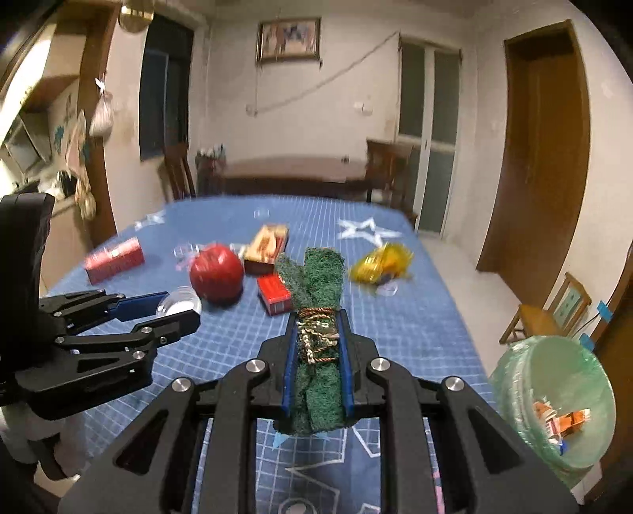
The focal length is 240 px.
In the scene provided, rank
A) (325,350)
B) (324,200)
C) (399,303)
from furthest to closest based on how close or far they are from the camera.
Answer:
(324,200), (399,303), (325,350)

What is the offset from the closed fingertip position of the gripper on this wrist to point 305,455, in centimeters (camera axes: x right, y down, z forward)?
(-1.2, 11.1, 1.2)

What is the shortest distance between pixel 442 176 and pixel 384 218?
1.891 metres

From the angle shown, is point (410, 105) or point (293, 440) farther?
point (410, 105)

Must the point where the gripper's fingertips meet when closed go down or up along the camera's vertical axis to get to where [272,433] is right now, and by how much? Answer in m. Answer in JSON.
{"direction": "down", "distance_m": 0.102}

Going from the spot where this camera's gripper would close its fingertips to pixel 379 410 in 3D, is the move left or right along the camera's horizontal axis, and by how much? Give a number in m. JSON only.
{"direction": "right", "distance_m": 0.018}

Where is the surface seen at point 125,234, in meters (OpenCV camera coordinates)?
(-0.513, -0.073, 0.487)

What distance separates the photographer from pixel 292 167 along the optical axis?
1.311 m

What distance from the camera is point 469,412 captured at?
0.166 ft

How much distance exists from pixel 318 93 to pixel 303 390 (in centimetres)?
225.9

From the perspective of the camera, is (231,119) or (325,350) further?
(231,119)

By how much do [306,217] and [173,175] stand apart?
1.531m

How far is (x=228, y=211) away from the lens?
60.6 cm

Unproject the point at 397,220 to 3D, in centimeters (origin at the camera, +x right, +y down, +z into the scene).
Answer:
(20.2, -10.8, 59.6)

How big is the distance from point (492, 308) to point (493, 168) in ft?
3.671

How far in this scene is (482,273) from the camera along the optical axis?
1723mm

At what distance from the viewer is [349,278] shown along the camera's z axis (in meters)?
0.359

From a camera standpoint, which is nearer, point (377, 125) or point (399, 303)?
point (399, 303)

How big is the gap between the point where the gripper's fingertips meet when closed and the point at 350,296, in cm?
19.8

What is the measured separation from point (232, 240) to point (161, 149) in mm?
1736

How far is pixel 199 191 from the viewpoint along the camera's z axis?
2.029 meters

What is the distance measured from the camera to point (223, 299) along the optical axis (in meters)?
0.300

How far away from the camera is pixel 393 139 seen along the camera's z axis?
1883 millimetres

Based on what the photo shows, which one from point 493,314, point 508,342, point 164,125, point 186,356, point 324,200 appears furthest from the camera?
point 164,125

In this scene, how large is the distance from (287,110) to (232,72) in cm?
73.6

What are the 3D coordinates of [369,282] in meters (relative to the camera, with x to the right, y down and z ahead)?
(0.073, 0.030, 0.346)

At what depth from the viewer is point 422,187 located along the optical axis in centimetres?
212.0
